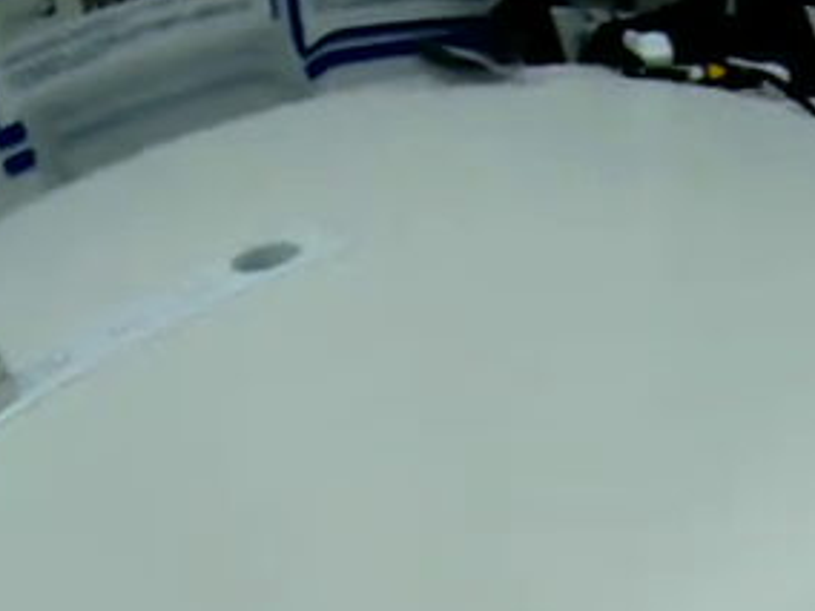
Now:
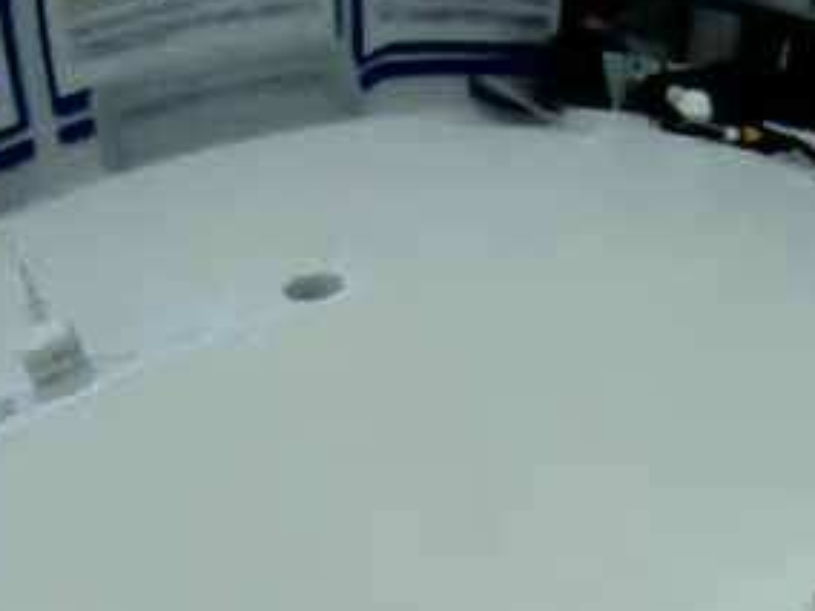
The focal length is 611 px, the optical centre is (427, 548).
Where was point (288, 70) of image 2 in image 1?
[225, 60]
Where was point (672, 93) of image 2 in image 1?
[629, 37]
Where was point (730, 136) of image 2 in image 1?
[694, 75]
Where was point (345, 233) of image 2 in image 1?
[300, 202]
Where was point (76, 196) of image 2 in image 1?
[13, 216]
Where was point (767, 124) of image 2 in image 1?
[731, 60]
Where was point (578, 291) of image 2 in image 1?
[574, 226]
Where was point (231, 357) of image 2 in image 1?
[175, 346]
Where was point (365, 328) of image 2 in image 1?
[332, 292]
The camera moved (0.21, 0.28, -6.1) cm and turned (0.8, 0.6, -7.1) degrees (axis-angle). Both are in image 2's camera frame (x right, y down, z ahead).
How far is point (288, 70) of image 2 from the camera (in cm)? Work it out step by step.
Same point in image 1: (225, 60)
Lens distortion: too large to triangulate
Depth ≈ 71.3 cm
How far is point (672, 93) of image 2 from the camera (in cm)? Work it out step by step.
Same point in image 1: (629, 37)
Lens distortion: too large to triangulate
Depth ≈ 84.5 cm
